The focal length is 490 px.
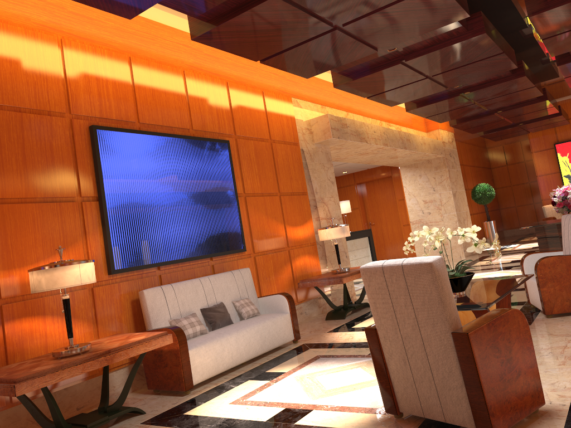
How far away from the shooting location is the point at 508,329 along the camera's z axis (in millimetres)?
2653

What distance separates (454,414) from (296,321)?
3167mm

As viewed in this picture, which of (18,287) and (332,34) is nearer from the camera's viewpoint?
(18,287)

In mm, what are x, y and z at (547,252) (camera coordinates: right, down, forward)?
(2887, 639, 5448)

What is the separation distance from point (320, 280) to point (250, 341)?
6.36 ft

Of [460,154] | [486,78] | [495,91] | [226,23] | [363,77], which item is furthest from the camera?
[460,154]

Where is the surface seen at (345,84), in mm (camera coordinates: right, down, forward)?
(877, -1599, 7226)

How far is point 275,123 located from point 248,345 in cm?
362

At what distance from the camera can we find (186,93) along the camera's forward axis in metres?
6.05

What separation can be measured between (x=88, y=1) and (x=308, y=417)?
3.51 m

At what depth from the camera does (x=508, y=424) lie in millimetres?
2510

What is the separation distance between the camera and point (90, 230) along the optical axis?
460 centimetres

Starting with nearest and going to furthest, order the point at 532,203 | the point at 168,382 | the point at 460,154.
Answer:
the point at 168,382 < the point at 460,154 < the point at 532,203

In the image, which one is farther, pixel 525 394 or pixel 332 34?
pixel 332 34

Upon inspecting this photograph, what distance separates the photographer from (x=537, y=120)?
44.4 ft

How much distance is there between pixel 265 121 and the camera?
7.26m

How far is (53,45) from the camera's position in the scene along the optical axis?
4.66m

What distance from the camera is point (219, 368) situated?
181 inches

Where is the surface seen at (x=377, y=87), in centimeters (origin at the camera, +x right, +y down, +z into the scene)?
(142, -165, 764)

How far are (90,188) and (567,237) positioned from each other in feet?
15.8

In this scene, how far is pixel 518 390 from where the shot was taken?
8.57 feet

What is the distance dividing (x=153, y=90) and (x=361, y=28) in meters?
2.40

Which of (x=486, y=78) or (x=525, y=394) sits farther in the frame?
(x=486, y=78)
